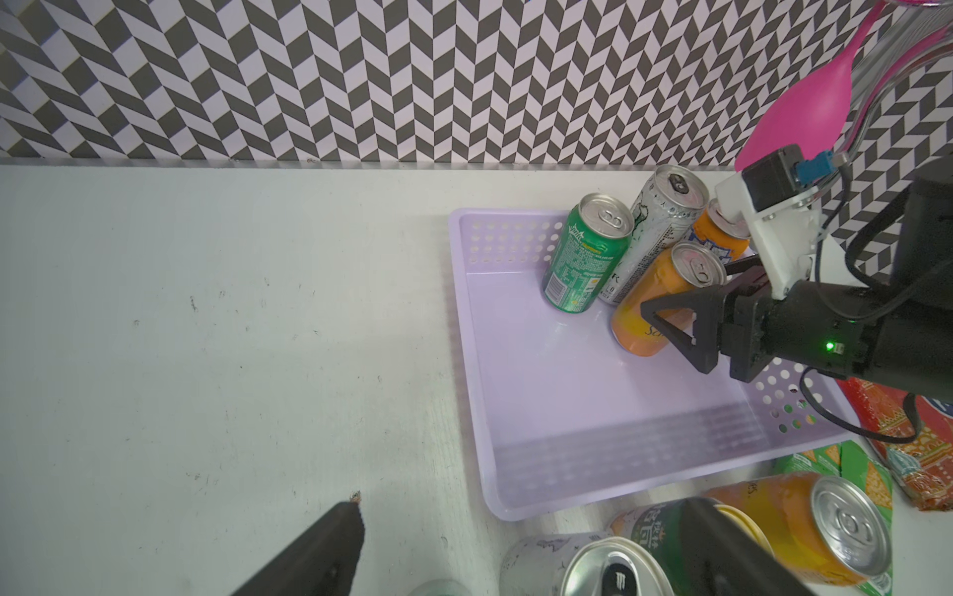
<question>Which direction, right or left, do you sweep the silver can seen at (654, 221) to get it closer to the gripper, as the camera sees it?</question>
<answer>Left</answer>
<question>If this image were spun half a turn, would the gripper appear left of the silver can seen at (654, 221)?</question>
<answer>No</answer>
